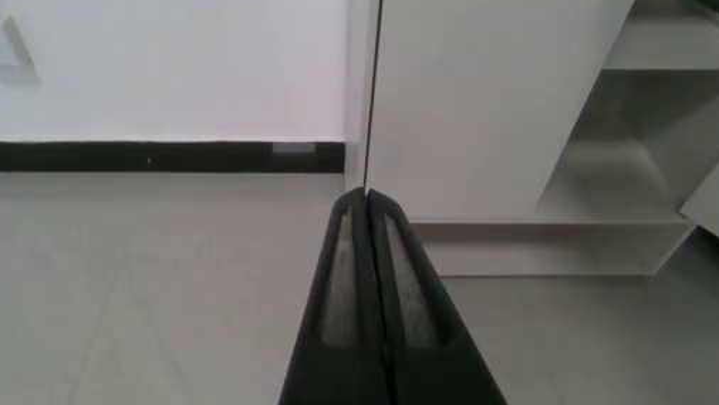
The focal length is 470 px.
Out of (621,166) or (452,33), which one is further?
(621,166)

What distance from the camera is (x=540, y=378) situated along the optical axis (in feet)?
1.943

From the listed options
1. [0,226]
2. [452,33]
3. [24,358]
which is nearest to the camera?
[452,33]

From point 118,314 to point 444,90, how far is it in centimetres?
50.3

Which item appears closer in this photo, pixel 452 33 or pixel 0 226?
pixel 452 33

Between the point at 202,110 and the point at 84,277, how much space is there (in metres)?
0.309

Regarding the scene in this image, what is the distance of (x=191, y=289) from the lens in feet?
2.082

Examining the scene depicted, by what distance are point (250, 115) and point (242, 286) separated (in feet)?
0.912

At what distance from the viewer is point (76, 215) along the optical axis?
712 millimetres

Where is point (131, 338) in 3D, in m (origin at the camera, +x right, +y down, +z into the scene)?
(-0.298, 0.178, 0.575)

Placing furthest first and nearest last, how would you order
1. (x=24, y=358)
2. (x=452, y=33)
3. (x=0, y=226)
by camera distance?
(x=0, y=226), (x=24, y=358), (x=452, y=33)

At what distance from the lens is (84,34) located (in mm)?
636

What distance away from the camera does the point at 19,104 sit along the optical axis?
692mm

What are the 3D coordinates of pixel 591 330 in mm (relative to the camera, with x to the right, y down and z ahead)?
(319, 177, 650)

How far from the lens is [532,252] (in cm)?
70.8

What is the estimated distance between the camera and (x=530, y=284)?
69.6 centimetres

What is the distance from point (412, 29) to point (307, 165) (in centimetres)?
42.2

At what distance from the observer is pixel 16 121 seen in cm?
71.1

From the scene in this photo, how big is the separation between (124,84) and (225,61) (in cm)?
16.2

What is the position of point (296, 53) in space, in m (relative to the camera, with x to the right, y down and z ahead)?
(-0.094, -0.218, 0.683)

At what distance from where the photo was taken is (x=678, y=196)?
0.634m

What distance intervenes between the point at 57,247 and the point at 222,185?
269mm

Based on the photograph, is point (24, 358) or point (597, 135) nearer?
point (24, 358)
